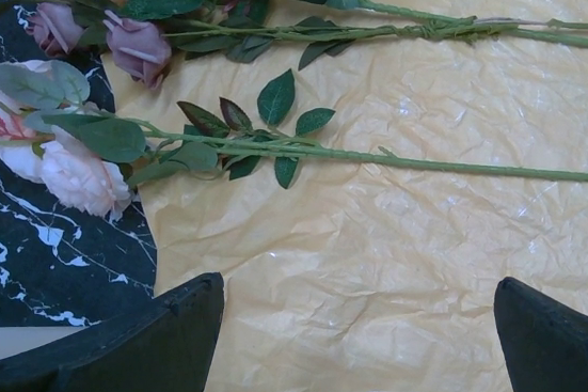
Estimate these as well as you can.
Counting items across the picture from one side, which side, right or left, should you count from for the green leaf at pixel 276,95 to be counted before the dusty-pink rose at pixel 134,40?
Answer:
Right
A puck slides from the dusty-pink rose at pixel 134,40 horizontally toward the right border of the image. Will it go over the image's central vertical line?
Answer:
Yes
